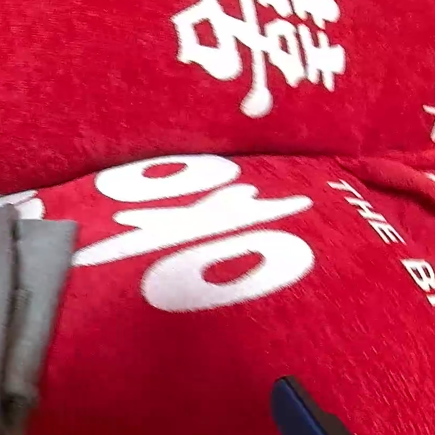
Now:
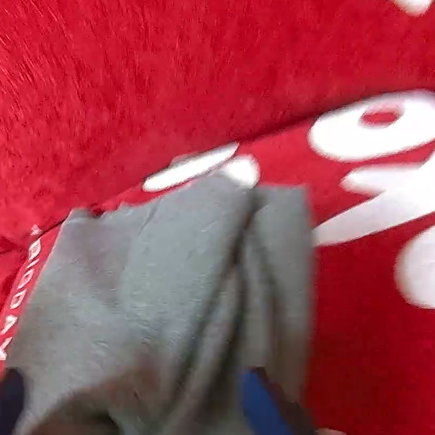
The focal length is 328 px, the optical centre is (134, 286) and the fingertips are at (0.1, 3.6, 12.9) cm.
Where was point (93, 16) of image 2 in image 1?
out of view
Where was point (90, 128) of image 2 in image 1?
out of view
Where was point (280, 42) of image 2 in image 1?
[86, 102]
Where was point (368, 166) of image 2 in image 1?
[142, 206]
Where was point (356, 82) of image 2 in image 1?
[148, 142]
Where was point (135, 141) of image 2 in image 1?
out of view
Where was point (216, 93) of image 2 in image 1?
[23, 140]
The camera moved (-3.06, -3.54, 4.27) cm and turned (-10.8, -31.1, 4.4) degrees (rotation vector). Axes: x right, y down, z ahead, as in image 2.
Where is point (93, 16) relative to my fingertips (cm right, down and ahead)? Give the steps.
In image 1: out of view, so can't triangulate
Depth ≈ 18.6 cm
Right of the camera ≈ -3.1 cm
Down from the camera ≈ -20.7 cm
From the fingertips = (right, down, depth) − fingertips = (-3.1, -20.7, 18.6) − (0.1, 3.6, 12.9) = (-3.2, -24.3, 5.7) cm
Is that point where the fingertips would close? no
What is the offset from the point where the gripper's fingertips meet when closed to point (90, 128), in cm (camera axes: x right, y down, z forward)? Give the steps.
In image 1: out of view, so can't triangulate
Depth ≈ 27.5 cm
Right of the camera ≈ -4.0 cm
Down from the camera ≈ -14.6 cm
From the fingertips = (right, down, depth) − fingertips = (-4.0, -14.6, 27.5) − (0.1, 3.6, 12.9) = (-4.1, -18.2, 14.6) cm
Is that point where the fingertips would close? no
